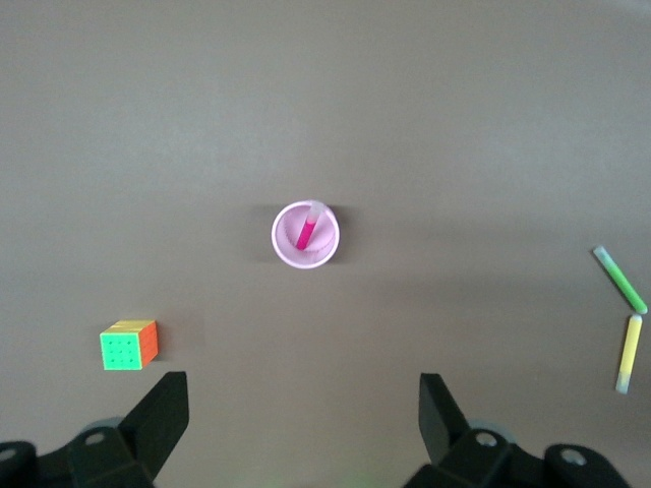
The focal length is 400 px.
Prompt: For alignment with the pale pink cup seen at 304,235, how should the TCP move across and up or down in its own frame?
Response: left: 2.5 cm, up: 4.5 cm

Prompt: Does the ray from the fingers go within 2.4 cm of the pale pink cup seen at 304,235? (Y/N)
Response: N

